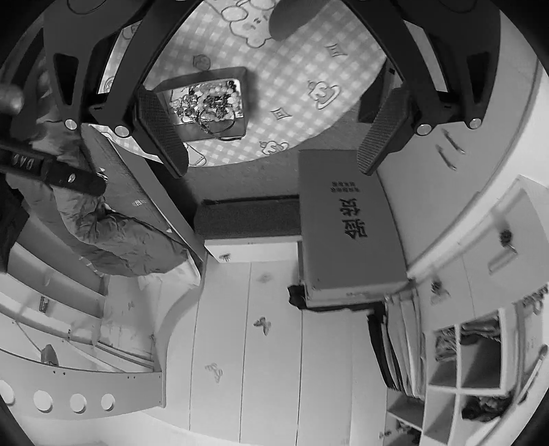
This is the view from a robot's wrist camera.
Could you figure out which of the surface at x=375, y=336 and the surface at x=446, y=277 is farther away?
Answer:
The surface at x=375, y=336 is further.
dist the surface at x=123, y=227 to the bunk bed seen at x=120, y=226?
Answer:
Looks like 1.9 centimeters.
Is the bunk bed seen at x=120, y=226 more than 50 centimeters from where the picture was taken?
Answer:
yes
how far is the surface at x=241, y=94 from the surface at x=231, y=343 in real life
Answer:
Somewhere around 149.0 centimeters.
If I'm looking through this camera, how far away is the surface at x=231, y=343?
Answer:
I'd say 134.2 centimeters.
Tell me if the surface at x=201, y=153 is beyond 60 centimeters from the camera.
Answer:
no
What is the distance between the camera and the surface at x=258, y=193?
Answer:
Looks like 152.7 centimeters.
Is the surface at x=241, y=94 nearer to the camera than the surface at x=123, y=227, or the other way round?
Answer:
The nearer one is the surface at x=241, y=94.
